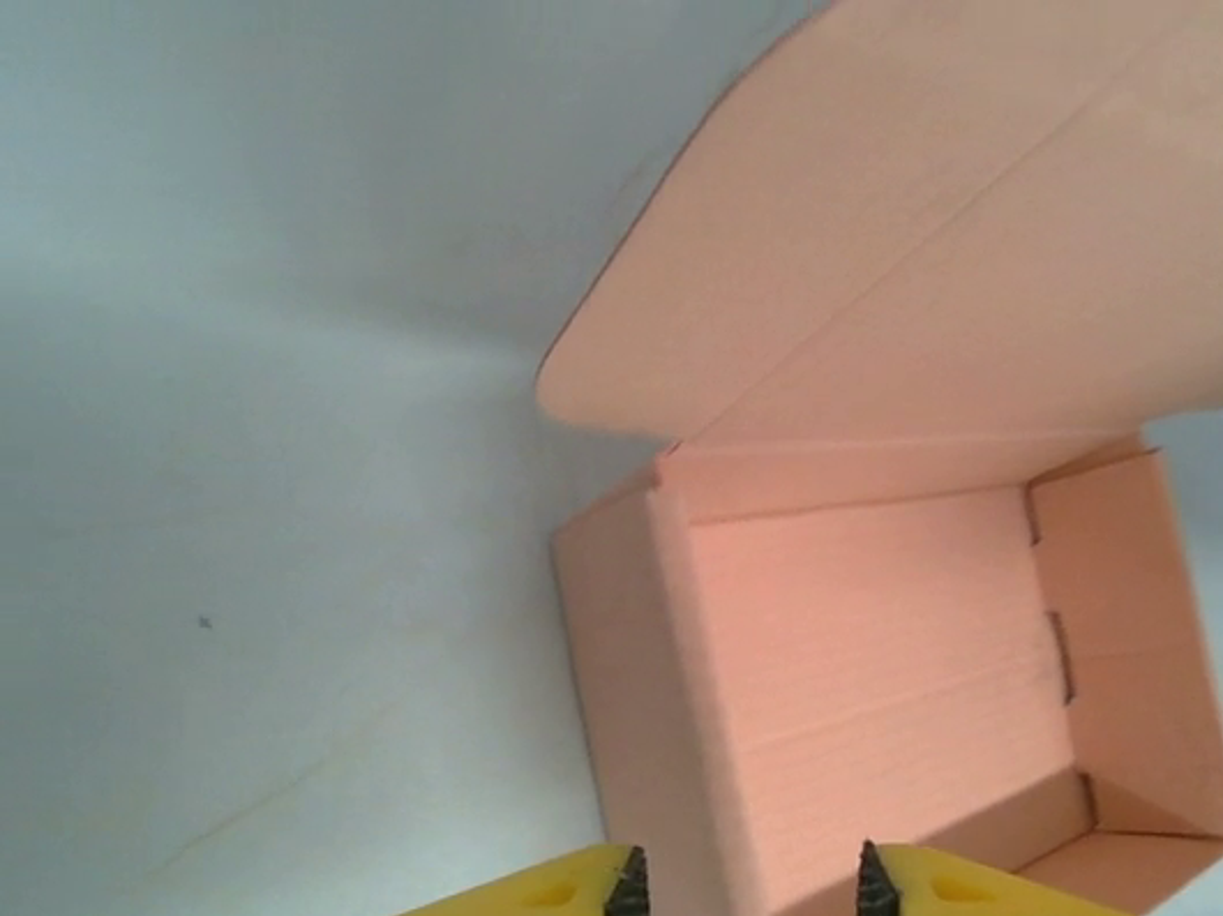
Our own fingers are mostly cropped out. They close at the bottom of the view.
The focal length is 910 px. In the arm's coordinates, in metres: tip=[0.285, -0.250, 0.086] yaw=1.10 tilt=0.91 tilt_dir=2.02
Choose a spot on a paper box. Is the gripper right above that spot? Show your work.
Paper box: pixel (977, 236)
Spot straight below the gripper: (477, 845)
Offset right in the image ≈ 0.016 m
Offset up in the image ≈ 0.070 m
Image right, in the arm's axes = (cos(yaw), sin(yaw)) = (cos(1.10), sin(1.10)) = (0.454, 0.891)
Image up, in the arm's axes = (-sin(yaw), cos(yaw)) = (-0.891, 0.454)
Move = offset right × image right + offset up × image up = 0.016 × (0.454, 0.891) + 0.070 × (-0.891, 0.454) = (-0.055, 0.046) m
Target = tip + move = (0.285, -0.250) + (-0.055, 0.046) = (0.230, -0.204) m
Length of the move = √((-0.055)² + 0.046²) = 0.072 m
Lined up (within 0.02 m)? 0.072 ≥ 0.02, so no
